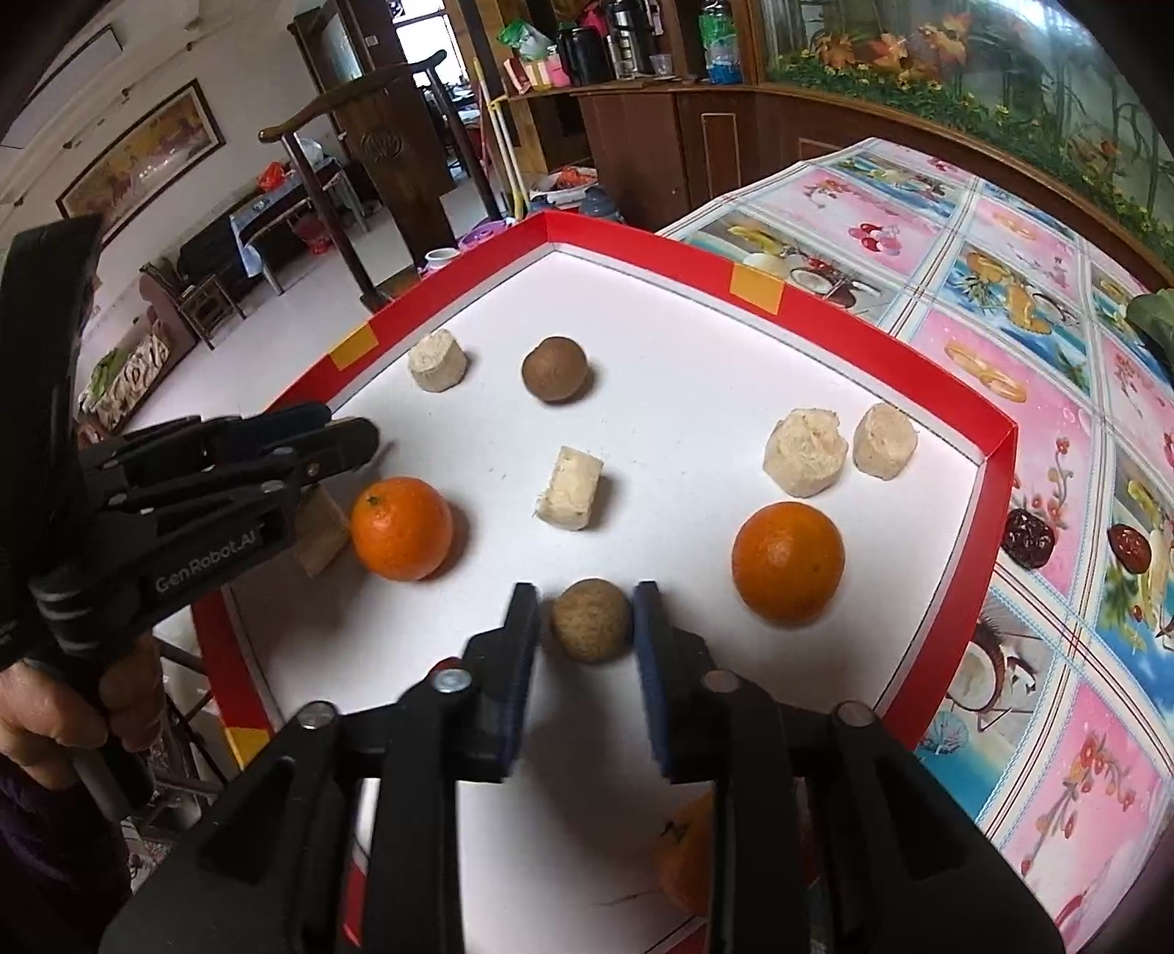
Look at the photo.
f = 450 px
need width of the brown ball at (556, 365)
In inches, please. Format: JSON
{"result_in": 0.9}

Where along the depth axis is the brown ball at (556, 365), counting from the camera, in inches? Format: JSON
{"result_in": 6.0}

